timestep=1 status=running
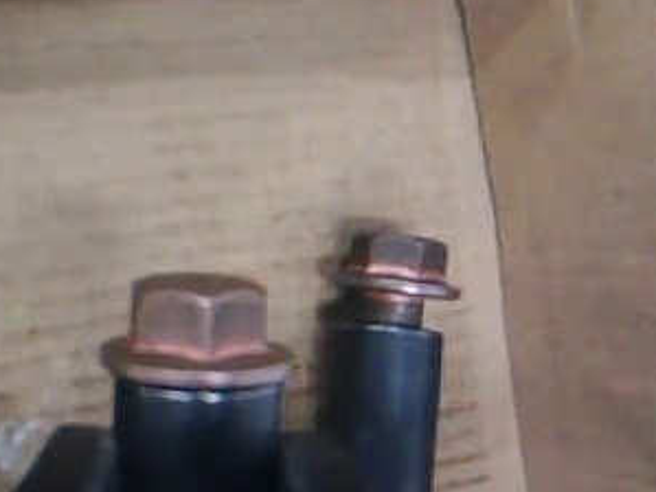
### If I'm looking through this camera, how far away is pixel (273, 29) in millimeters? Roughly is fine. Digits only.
177

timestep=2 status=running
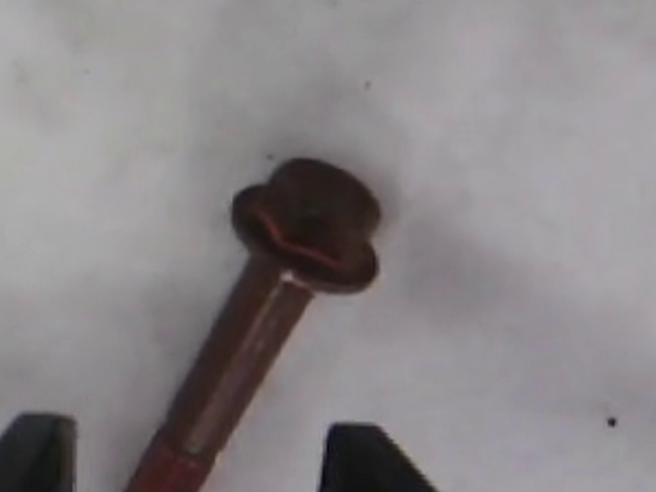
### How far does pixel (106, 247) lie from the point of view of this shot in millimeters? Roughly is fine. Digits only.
157

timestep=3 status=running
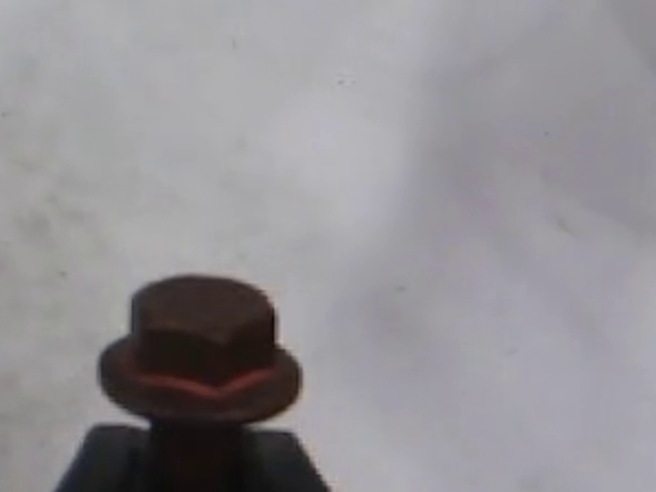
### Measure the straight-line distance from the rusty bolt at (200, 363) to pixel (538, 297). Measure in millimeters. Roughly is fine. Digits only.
346

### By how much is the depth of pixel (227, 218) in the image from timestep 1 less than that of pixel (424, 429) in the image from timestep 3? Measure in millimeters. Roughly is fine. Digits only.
208

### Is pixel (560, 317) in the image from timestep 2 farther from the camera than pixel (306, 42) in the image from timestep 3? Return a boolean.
false

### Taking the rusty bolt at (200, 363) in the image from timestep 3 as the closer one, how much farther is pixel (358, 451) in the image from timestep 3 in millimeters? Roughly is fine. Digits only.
268

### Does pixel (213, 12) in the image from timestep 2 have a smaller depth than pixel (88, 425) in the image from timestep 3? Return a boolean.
true

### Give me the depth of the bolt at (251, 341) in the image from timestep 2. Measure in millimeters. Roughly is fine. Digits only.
145

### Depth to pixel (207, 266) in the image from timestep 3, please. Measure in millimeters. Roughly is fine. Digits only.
380

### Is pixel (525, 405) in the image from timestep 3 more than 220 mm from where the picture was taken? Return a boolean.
true

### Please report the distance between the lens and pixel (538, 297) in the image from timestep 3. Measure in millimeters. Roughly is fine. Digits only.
433

